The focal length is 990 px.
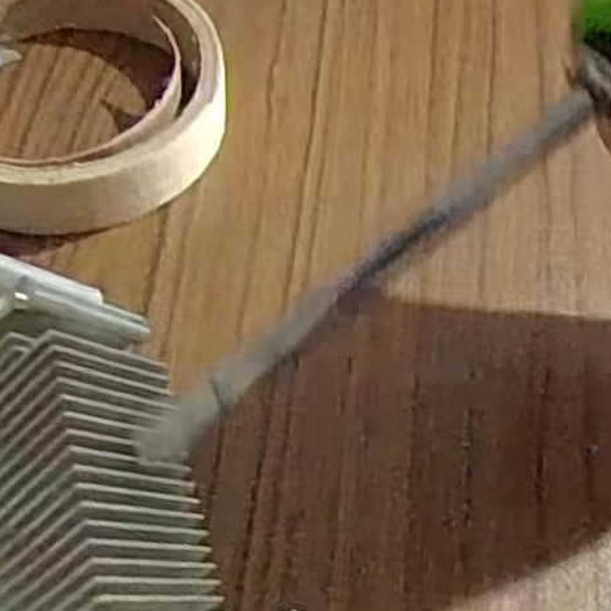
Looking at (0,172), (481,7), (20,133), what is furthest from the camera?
(481,7)

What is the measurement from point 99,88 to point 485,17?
125 millimetres

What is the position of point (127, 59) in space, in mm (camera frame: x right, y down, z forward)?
(-56, -78, 308)

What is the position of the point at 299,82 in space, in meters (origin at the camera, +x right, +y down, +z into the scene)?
(-0.002, -0.067, 0.298)

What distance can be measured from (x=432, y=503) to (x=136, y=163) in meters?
0.11

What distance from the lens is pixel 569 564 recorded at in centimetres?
21.2

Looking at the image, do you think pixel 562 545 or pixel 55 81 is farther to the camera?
pixel 55 81

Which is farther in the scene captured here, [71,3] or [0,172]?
[71,3]

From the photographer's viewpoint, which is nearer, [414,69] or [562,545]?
[562,545]

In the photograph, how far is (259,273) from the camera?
25.2 cm

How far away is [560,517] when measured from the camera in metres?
0.22

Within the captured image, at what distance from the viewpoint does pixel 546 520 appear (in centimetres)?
21.8

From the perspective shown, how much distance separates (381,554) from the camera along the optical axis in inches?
8.32

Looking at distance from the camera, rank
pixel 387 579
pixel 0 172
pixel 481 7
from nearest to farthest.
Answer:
pixel 387 579
pixel 0 172
pixel 481 7

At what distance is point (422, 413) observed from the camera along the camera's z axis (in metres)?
0.23

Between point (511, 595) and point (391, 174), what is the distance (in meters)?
0.12

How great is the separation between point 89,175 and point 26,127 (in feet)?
0.17

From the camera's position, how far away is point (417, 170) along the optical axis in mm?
279

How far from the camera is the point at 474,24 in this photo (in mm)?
316

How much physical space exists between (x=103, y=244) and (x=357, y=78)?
97mm

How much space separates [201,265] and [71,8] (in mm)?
102

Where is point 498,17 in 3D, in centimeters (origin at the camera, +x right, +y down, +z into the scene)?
(6.2, -9.2, 31.8)

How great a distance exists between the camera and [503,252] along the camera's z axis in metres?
0.26
